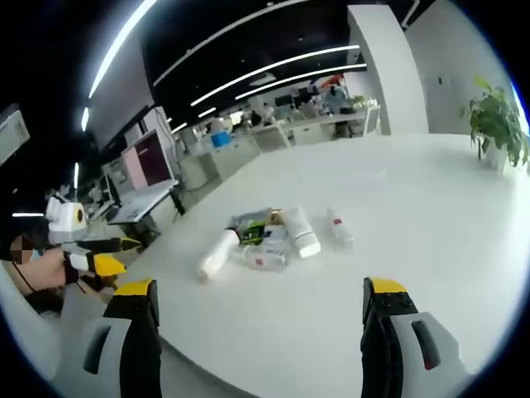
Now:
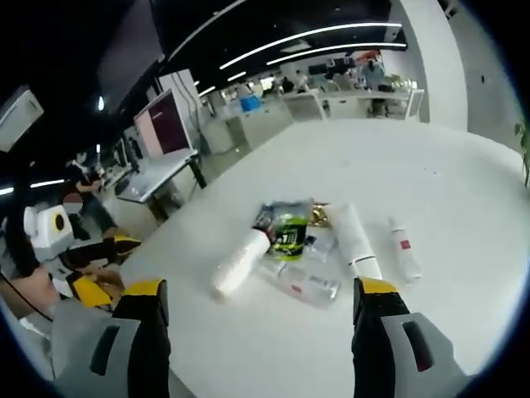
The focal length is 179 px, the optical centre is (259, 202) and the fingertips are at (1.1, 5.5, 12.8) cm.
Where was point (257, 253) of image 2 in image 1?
[231, 244]
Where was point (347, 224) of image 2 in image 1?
[294, 218]
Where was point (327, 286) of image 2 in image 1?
[278, 256]
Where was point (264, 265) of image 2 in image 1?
[235, 251]
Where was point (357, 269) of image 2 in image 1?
[299, 241]
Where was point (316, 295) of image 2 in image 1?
[272, 263]
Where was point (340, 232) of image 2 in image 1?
[289, 225]
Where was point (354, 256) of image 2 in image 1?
[297, 234]
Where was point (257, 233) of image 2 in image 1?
[229, 232]
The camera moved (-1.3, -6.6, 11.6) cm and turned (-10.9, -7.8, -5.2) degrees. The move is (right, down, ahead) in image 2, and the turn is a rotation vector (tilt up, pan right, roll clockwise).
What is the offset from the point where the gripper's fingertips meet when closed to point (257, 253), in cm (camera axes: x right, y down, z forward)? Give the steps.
Match in image 1: (231, 244)
Lens distortion: small
Without the rotation = (231, 244) rotated by (10.9, 7.8, 5.2) degrees = (254, 207)
Parallax in y = 207 − 253 = -46 px
Pixels from centre = 207 − 202 = 5 px
Depth = (focal length × move down − pixels from centre × move ahead) ÷ parallax = (179 × (-6.6) − 5 × 11.6) ÷ (-46) = (-1181.4 − 58) ÷ (-46) = -1239.4 ÷ (-46) = 26.9 cm
Right of the camera = (x − centre x) × depth ÷ focal length = (257 − 259) × 26.9 ÷ 179 = -0.3 cm
Down from the camera = (y − centre y) × depth ÷ focal length = (253 − 202) × 26.9 ÷ 179 = 7.7 cm
Offset = (right, down, depth) − fingertips = (-0.3, 7.7, 26.9) − (1.1, 5.5, 12.8) = (-1.4, 2.2, 14.1) cm
Between the fingers? no
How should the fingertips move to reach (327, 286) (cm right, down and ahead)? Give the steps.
Match in image 1: (278, 256)
Lens distortion: too large to triangulate
Depth ≈ 19.0 cm
Right of the camera ≈ 8.2 cm
Down from the camera ≈ 10.3 cm
Offset = (right, down, depth) − fingertips = (8.2, 10.3, 19.0) − (1.1, 5.5, 12.8) = (7.1, 4.8, 6.2) cm
Between the fingers? no
